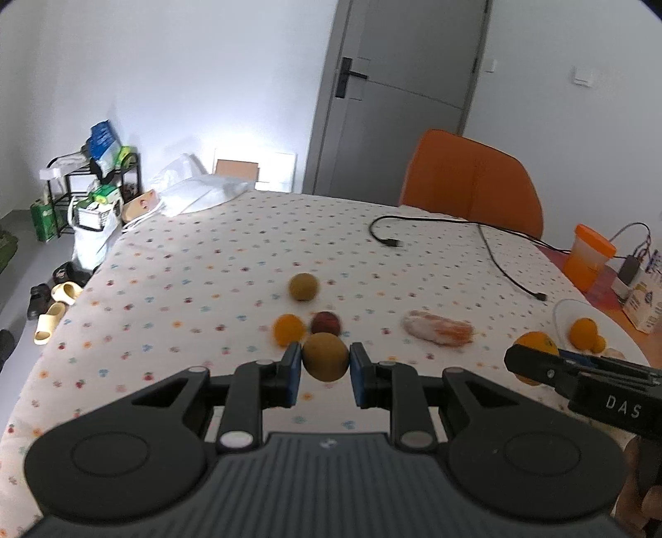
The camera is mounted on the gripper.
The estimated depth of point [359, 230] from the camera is 0.444 m.
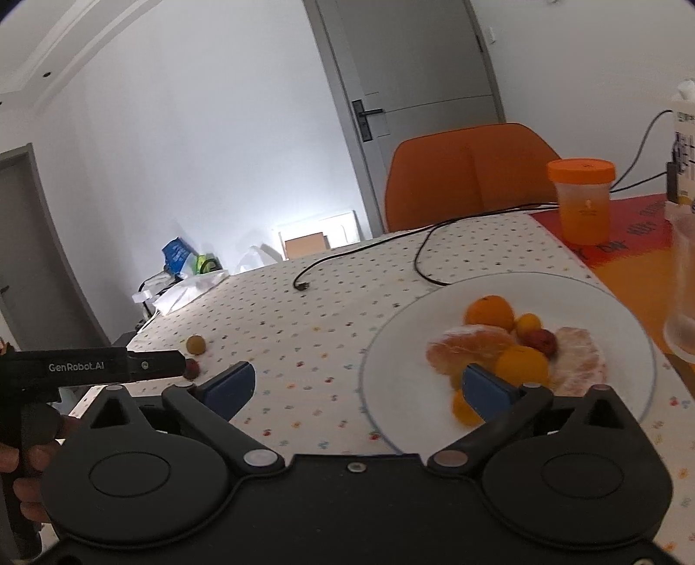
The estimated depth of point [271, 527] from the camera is 0.039 m.
